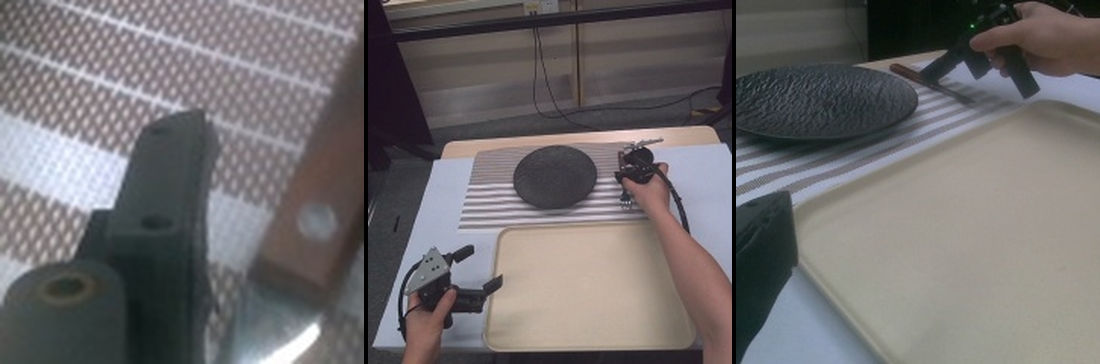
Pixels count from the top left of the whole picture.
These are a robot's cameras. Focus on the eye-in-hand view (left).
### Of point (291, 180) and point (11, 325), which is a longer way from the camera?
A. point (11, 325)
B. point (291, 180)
B

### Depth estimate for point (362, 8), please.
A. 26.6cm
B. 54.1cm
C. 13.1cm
C

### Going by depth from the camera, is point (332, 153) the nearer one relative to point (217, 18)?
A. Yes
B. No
A

